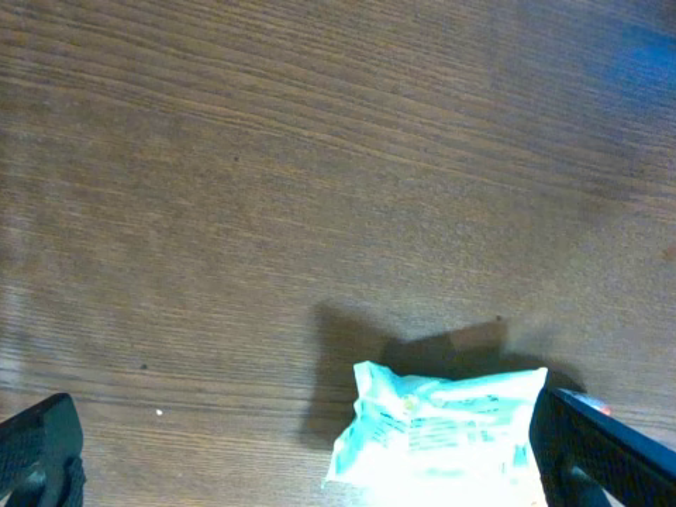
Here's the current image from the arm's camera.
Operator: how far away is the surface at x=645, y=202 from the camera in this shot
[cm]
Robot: 30.1 cm.
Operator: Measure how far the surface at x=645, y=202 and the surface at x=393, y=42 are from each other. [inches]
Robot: 7.5 in.
